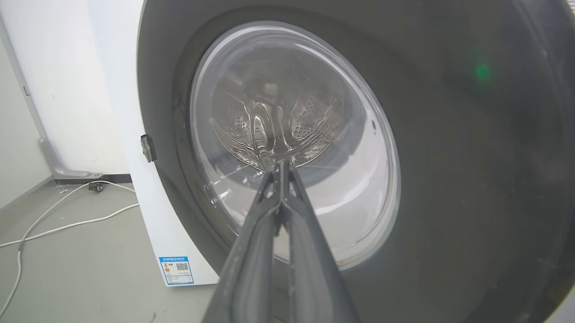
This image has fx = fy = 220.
In this image, which is closer: the spot at x=110, y=160 or the spot at x=130, y=263?
Answer:
the spot at x=130, y=263
I'd like to know which is nearer the camera: the spot at x=95, y=124 or the spot at x=160, y=218.
Answer:
the spot at x=160, y=218
What distance is the spot at x=50, y=236 from the camera at? Answer in cm. No need to be exact. Say it as you would aloud.
Answer:
seventy-six centimetres
Range to the spot at x=63, y=178? Answer in cm. No need to be exact. Say it as you would aloud.
Answer:
one hundred centimetres
